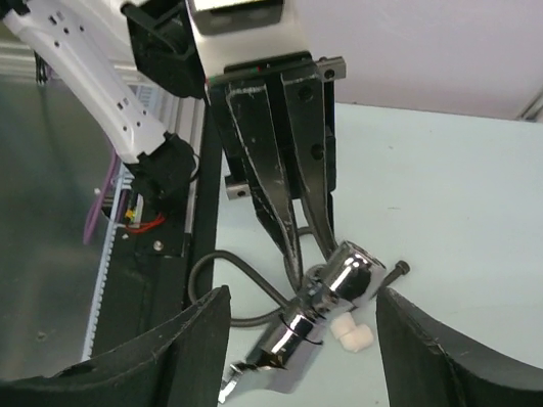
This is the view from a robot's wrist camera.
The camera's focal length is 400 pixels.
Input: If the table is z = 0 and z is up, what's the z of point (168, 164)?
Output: Its height is 13.6cm.
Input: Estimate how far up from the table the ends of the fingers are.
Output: I'd estimate 45.7cm.
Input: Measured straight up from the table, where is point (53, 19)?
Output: It's 29.0cm up.
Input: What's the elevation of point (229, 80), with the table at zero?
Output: Its height is 44.0cm.
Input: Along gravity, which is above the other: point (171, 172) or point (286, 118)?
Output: Point (286, 118) is higher.
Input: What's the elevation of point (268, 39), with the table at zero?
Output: Its height is 45.3cm.
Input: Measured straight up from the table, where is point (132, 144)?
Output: Its height is 17.5cm.
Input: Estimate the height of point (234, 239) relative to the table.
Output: Its height is 0.0cm.
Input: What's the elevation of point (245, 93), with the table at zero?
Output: It's 44.2cm up.
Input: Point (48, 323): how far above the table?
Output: It's 0.0cm up.
